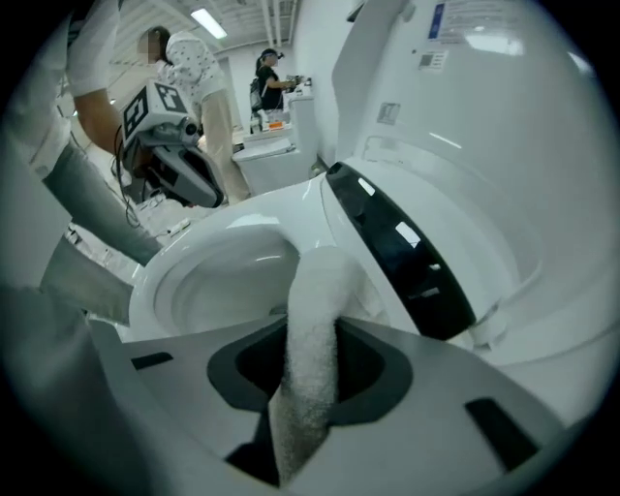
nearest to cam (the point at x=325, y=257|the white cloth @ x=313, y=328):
The white cloth @ x=313, y=328.
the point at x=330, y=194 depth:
226 mm.
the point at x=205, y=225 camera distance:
293 mm.
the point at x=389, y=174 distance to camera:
181 mm.
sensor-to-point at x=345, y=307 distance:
96 mm.
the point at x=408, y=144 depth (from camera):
162 mm.
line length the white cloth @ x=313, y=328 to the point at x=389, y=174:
211 mm.
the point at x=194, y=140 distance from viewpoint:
154 mm.
